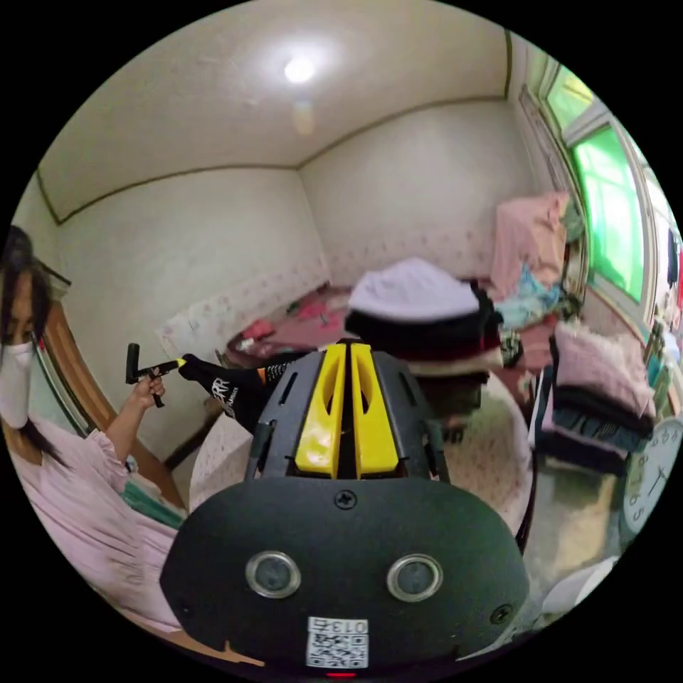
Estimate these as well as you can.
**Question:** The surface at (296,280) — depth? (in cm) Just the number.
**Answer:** 282.1

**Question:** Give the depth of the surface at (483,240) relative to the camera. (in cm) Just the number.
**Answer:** 165.8

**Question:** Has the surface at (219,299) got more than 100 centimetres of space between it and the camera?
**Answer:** yes

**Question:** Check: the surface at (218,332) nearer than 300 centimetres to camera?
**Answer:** yes

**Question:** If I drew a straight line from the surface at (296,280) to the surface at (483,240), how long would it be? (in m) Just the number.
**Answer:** 2.512

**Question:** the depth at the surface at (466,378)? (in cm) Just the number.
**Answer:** 43.0

